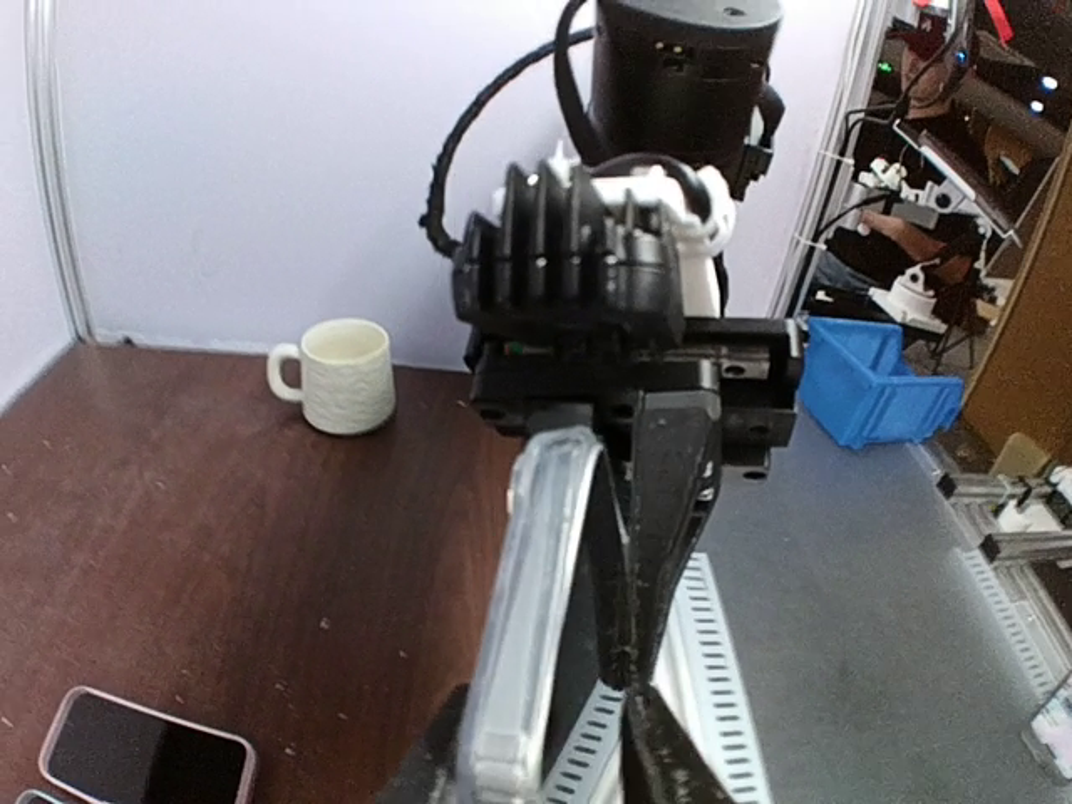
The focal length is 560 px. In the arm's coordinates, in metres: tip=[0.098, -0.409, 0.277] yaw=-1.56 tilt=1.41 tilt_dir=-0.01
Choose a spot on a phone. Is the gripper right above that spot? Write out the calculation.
Phone: pixel (113, 752)
Going straight down, the gripper lands at: (557, 711)
Offset right in the image: about -0.256 m
Offset up in the image: about 0.032 m (measured in the arm's xy plane; from this camera angle, the point appears below the landing spot)
Image right, in the arm's axes = (cos(yaw), sin(yaw)) = (cos(-1.56), sin(-1.56)) = (0.011, -1.000)
Image up, in the arm's axes = (-sin(yaw), cos(yaw)) = (1.000, 0.011)
Move = offset right * image right + offset up * image up = -0.256 * (0.011, -1.000) + 0.032 * (1.000, 0.011) = (0.029, 0.256) m
Target = tip + move = (0.098, -0.409) + (0.029, 0.256) = (0.127, -0.153) m
Length of the move = sqrt(0.029^2 + 0.256^2) = 0.258 m
Lined up (within 0.02 m)? 0.258 >= 0.02, so no
